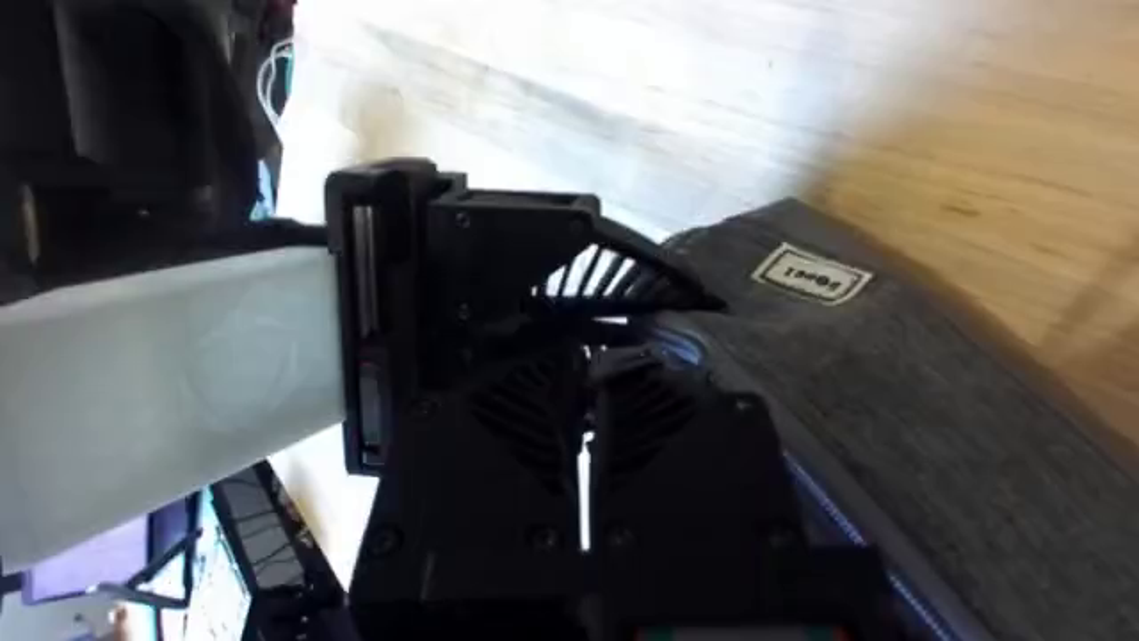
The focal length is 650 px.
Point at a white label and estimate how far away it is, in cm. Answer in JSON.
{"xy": [801, 273], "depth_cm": 23.7}
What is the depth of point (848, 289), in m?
0.233
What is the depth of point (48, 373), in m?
0.133
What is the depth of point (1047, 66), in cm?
22.2
